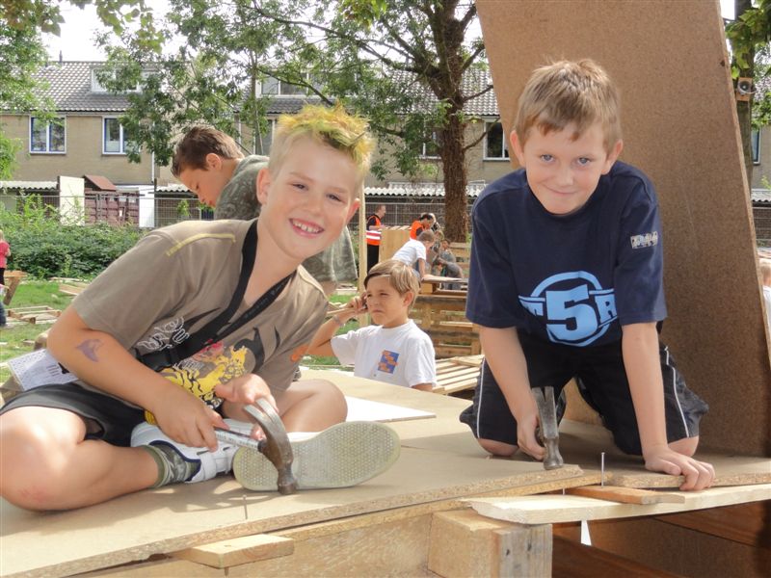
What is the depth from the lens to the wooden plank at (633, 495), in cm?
204.1
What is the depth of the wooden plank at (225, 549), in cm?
159.3
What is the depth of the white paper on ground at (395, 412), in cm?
324.4
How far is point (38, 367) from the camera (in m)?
2.314
